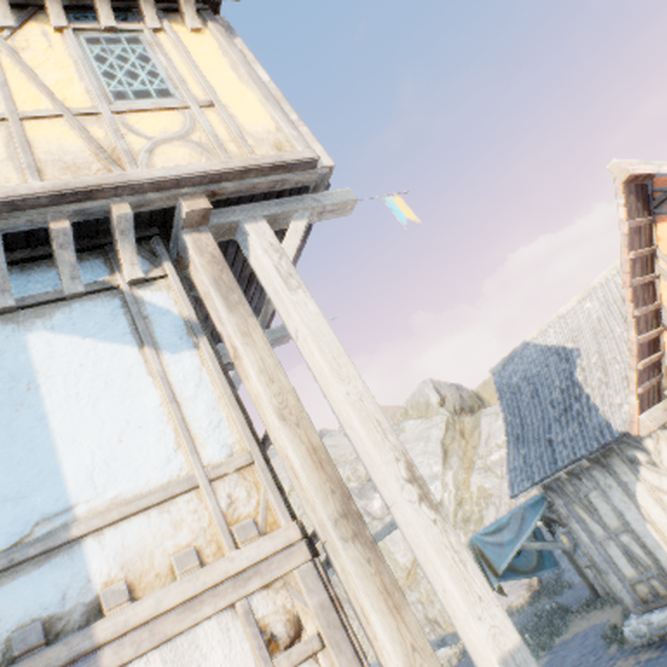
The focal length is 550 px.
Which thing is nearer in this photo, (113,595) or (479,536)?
(113,595)

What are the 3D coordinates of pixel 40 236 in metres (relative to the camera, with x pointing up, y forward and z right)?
(0.82, 4.40, -2.46)

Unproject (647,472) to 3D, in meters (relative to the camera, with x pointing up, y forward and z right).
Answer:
(-2.67, 12.23, 6.29)

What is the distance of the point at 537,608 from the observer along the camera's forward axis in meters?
21.9

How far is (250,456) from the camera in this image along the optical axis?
419cm

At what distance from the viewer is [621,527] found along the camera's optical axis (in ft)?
42.2

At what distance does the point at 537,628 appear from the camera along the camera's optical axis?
1834cm

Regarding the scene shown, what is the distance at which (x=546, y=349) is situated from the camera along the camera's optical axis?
49.2 ft

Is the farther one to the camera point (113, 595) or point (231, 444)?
point (231, 444)

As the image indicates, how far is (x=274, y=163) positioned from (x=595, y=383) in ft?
34.7

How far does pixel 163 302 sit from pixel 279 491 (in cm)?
181

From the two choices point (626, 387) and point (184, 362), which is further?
point (626, 387)

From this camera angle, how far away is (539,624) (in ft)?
63.7

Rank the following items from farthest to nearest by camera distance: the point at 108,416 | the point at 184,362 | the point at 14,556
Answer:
the point at 184,362, the point at 108,416, the point at 14,556

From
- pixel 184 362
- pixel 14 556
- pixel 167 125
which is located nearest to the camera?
pixel 14 556

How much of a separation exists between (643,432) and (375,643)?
20.9ft

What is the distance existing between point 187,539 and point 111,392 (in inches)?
46.4

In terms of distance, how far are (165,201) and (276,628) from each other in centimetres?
335

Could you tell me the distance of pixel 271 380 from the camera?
173 inches

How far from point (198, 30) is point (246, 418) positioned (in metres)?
4.67

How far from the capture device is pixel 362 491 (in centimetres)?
3935

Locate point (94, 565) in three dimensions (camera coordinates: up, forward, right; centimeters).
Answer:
(-138, 352, -148)

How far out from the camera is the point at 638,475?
40.5ft
